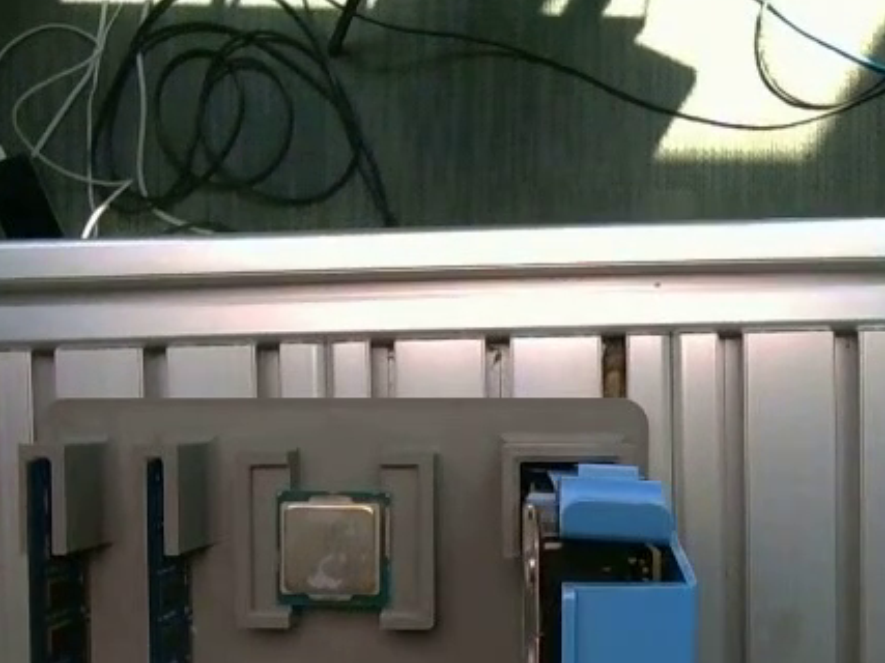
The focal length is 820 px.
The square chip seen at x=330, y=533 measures 3 centimeters across.
